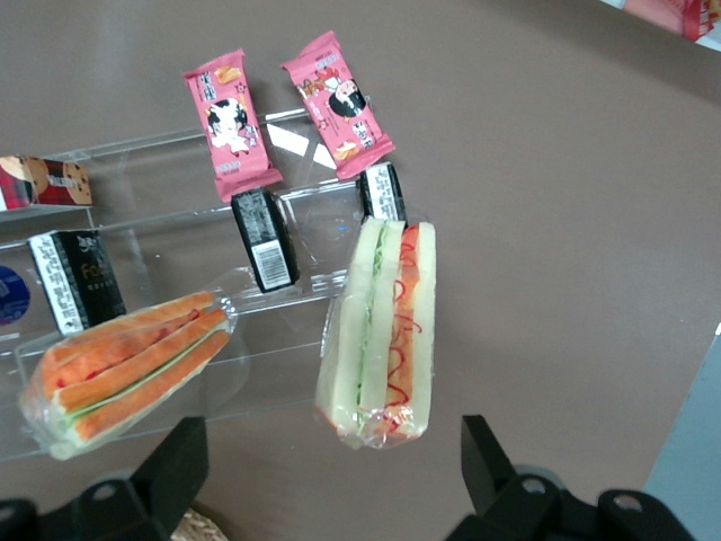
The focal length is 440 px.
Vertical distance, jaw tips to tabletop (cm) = 30.4
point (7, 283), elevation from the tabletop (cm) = 10.7
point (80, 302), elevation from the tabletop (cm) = 14.0
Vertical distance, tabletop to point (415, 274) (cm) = 19.1
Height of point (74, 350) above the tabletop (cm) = 24.1
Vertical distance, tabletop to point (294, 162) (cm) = 0.0
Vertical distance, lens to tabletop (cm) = 45.4
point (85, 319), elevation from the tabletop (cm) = 14.0
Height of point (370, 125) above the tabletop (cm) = 6.6
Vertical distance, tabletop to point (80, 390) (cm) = 24.7
